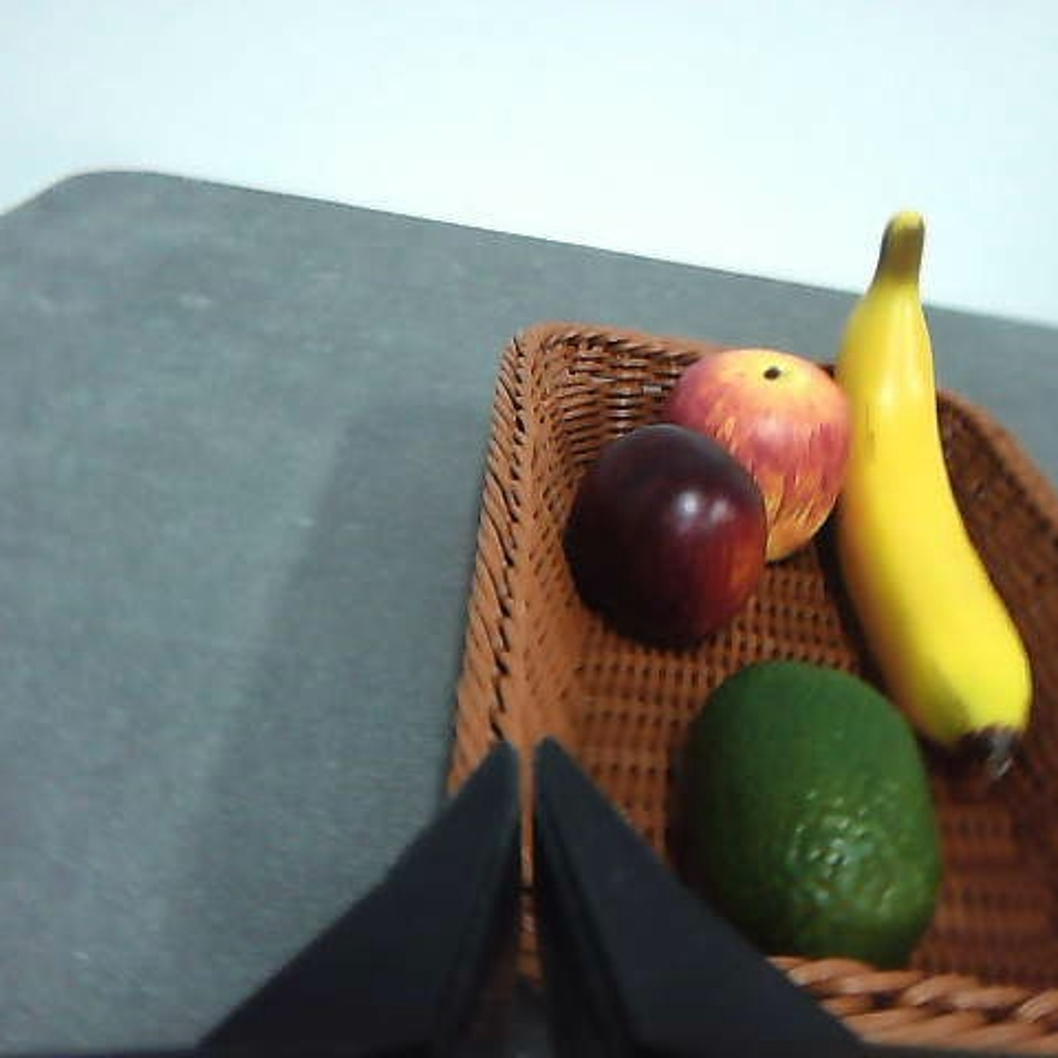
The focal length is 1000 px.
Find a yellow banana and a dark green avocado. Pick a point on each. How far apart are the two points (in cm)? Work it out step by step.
Yellow banana: pixel (920, 532), depth ≈ 33.3 cm
Dark green avocado: pixel (810, 814), depth ≈ 21.1 cm
Gap in the image plane ≈ 9.2 cm
Depth gap = 33.3 − 21.1 = 12.2 cm
Straight-line distance = √(gap in the image plane² + depth gap²) = √(9.2² + 12.2²) = 15.3 cm
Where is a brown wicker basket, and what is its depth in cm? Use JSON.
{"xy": [512, 574], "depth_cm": 25.4}
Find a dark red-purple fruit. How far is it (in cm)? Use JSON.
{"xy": [666, 532], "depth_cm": 29.6}
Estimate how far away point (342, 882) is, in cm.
24.1
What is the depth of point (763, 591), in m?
0.364
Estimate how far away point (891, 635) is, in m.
0.312
